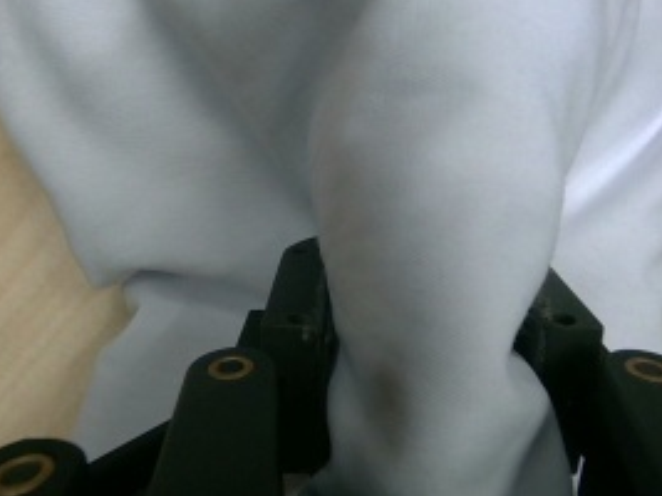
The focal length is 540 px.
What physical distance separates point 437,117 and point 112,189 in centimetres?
6.4

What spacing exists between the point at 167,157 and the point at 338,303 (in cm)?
4.8

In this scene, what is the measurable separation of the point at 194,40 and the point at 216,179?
0.03 m

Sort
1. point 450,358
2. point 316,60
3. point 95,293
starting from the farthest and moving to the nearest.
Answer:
point 95,293 > point 316,60 > point 450,358

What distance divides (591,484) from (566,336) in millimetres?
20

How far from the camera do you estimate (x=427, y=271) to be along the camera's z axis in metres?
0.07

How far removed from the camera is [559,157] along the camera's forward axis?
70mm

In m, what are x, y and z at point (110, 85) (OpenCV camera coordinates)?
(-0.040, -0.030, 0.101)

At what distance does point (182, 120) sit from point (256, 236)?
0.03 meters

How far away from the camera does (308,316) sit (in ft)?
0.26

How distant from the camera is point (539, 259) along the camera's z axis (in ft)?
0.23

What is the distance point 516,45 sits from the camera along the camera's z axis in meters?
0.07

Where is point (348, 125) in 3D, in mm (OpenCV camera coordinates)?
(2, -16, 72)

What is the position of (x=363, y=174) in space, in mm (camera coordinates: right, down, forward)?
(4, -10, 71)

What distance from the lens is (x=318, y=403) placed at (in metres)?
0.08

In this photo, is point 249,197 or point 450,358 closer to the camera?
point 450,358

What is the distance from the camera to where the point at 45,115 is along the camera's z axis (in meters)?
0.10

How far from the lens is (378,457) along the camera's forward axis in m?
0.07

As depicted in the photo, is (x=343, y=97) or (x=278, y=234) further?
(x=278, y=234)

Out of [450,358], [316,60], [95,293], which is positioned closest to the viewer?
[450,358]

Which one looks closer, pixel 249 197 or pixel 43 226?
pixel 249 197

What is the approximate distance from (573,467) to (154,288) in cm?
7.7

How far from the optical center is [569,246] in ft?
0.37
